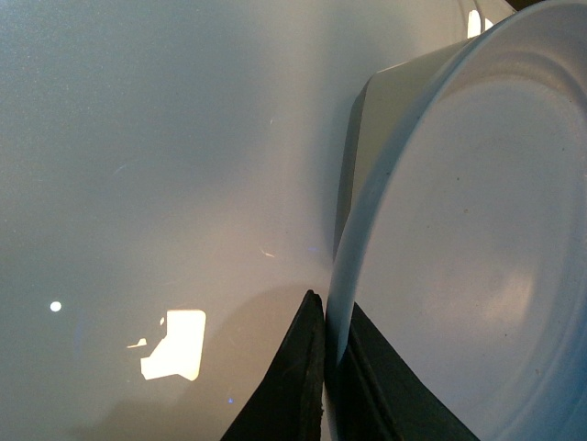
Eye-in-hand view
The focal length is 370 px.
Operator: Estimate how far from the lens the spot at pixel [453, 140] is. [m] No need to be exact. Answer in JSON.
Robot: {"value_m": 0.13}
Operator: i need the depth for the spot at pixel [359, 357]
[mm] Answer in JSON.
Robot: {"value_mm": 75}
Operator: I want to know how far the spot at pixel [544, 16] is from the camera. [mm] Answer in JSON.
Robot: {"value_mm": 106}
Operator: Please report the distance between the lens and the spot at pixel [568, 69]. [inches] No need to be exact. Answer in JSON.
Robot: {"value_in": 6}
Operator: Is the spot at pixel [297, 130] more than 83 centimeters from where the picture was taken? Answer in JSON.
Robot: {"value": false}
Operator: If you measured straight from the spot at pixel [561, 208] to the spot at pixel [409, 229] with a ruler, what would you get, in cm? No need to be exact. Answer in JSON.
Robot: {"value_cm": 10}
